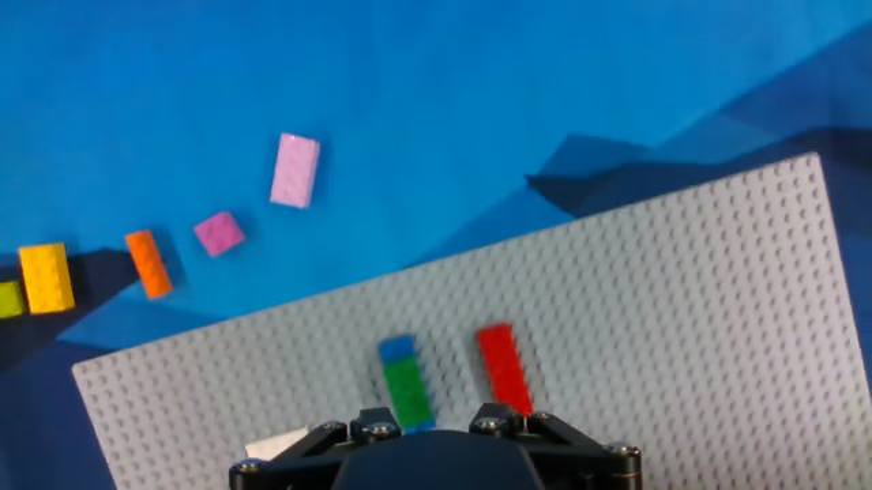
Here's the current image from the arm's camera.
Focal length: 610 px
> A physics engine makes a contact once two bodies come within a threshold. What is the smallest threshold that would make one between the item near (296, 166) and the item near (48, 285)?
10.4 centimeters.
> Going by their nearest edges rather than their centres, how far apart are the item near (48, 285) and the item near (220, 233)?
6.6 centimeters.
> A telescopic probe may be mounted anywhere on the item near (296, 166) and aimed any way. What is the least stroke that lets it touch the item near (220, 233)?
2.1 centimeters.
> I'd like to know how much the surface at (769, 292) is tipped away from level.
1 deg.
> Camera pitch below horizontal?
84 deg.
